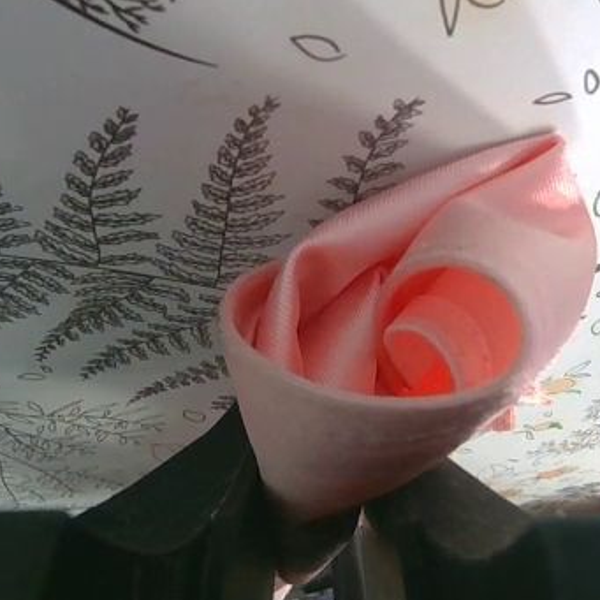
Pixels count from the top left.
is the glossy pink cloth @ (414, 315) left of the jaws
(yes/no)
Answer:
No
